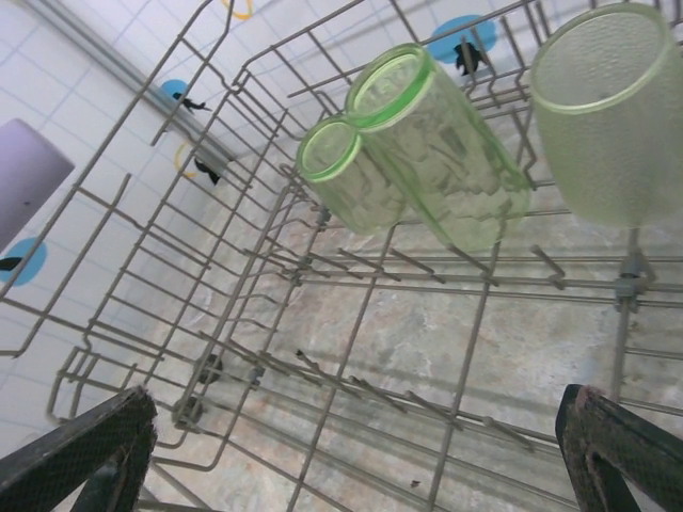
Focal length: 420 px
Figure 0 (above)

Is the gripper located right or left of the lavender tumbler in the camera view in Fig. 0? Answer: right
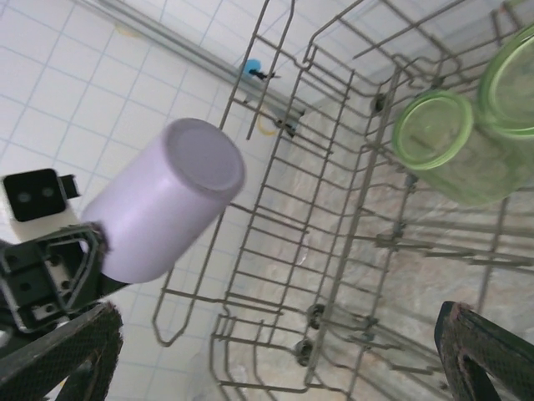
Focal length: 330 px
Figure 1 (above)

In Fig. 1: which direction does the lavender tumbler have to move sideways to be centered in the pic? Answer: right
